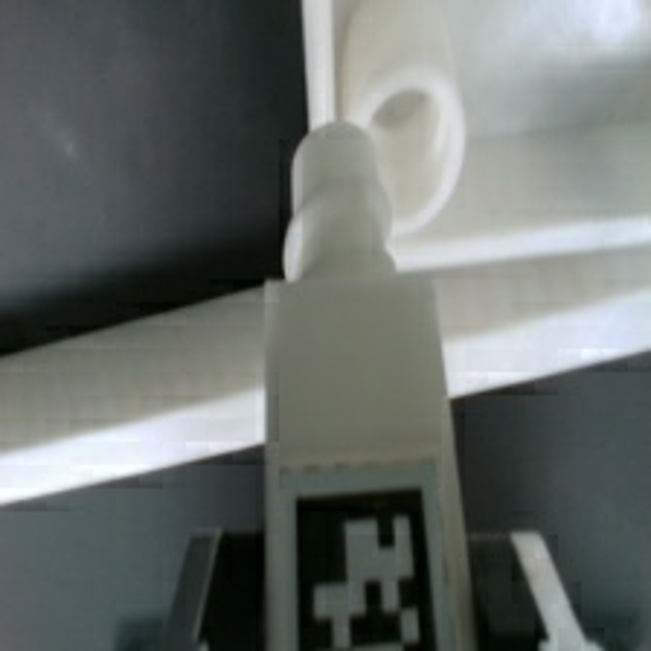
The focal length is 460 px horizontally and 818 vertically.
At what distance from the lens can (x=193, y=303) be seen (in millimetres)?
195

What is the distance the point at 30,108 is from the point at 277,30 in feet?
0.274

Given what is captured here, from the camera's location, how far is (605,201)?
0.143 m

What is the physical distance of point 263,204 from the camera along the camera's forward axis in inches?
6.79

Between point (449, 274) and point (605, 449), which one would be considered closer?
point (449, 274)

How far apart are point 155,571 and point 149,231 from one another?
17.9cm

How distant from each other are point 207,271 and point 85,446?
2.40 inches

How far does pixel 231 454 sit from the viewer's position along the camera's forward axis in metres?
0.247

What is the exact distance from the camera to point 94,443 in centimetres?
18.1

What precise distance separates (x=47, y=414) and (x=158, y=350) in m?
0.047

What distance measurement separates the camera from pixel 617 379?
0.756ft

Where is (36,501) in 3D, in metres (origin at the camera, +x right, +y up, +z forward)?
(-0.166, -0.058, 0.261)

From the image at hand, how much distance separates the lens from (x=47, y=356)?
7.81 inches

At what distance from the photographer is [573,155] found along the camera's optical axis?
5.87 inches

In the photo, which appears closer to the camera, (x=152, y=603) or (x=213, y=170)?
(x=213, y=170)

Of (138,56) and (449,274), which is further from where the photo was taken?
(449,274)

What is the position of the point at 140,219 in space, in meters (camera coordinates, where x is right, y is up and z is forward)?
(-0.071, 0.021, 0.173)
